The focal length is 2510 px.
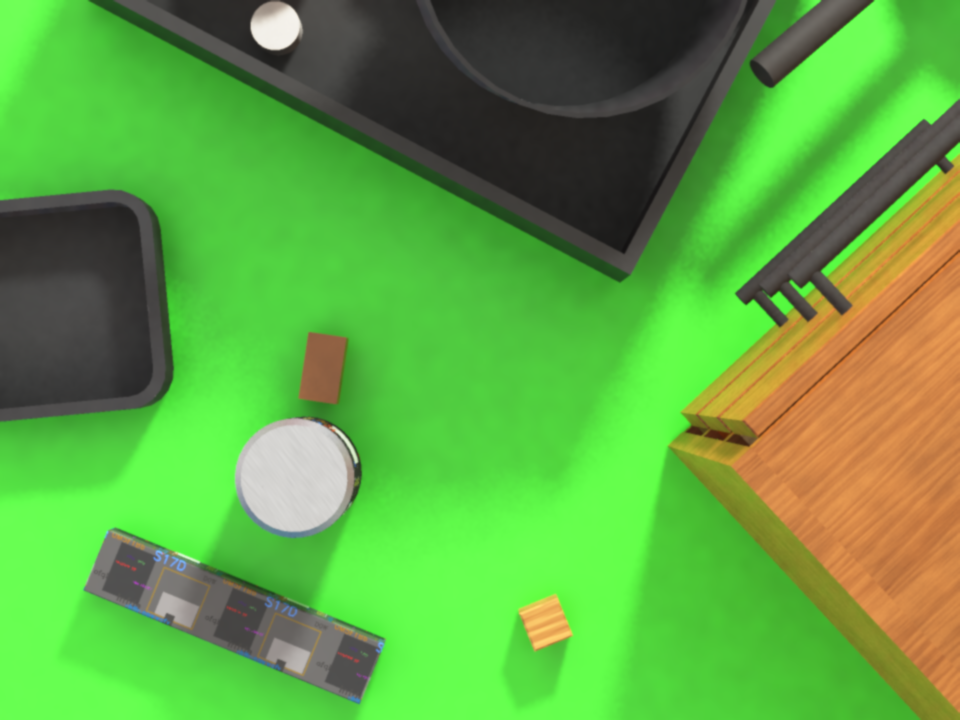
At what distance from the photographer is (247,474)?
155.2 cm

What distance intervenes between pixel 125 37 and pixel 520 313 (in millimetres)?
320

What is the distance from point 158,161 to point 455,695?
1.328 ft

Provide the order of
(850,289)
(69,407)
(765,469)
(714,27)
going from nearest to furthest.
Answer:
(765,469) → (850,289) → (714,27) → (69,407)

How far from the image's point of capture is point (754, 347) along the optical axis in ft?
5.297

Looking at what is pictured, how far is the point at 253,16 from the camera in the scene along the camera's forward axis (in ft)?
5.360

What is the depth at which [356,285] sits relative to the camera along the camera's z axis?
1.663 metres

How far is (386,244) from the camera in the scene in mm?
1663

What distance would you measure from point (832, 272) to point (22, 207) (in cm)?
52.7

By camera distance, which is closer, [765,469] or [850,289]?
[765,469]

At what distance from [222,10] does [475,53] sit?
19.7 centimetres

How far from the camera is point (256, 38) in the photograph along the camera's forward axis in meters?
1.633

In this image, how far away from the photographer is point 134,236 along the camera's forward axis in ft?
5.447

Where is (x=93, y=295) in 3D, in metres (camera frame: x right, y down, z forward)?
(-0.256, -0.043, 1.660)

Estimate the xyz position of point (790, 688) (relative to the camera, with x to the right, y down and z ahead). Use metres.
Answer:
(0.206, 0.217, 1.660)

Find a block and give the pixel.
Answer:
(545, 622)

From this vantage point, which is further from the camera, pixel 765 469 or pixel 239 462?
pixel 239 462

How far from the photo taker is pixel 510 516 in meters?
1.661
